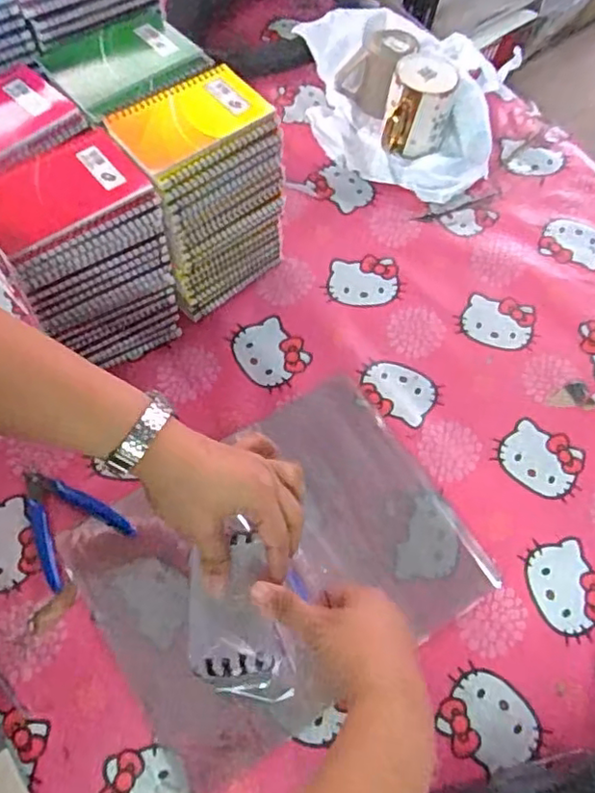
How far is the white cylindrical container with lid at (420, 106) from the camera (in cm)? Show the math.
Edge pixels: (432, 55), (403, 158)
Real size across the line of sight ≈ 13.5 cm
Size in the image = √((432 − 403)² + (158 − 55)²) = 107 px
Focal length ≈ 630 px
Depth = focal length × real size ÷ size in the image = 630 × 13.5 ÷ 107 = 79.5 cm
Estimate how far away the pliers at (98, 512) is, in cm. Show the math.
Edge pixels: (25, 475), (135, 534)
Real size across the line of sight ≈ 11.6 cm
Size in the image = √((135 − 25)² + (534 − 475)²) = 125 px
Depth = focal length × real size ÷ size in the image = 630 × 11.6 ÷ 125 = 58.5 cm
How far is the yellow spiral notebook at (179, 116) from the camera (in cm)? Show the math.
Edge pixels: (126, 152), (249, 85)
Real size across the line of sight ≈ 12.6 cm
Size in the image = √((249 − 126)² + (152 − 85)²) = 140 px
Depth = focal length × real size ÷ size in the image = 630 × 12.6 ÷ 140 = 56.7 cm
